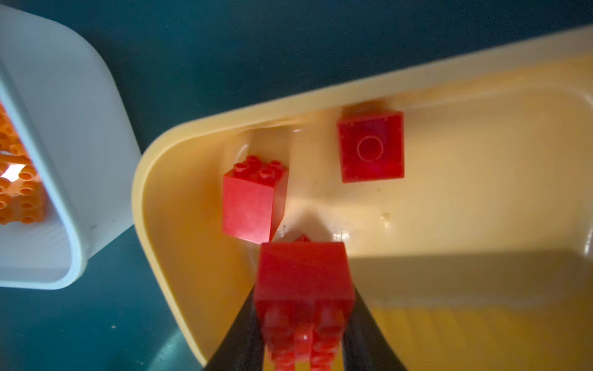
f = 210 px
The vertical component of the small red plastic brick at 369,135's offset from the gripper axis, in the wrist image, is 6 cm up.
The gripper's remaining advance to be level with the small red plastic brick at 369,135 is 4 cm.
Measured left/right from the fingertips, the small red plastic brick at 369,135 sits 4 cm right.
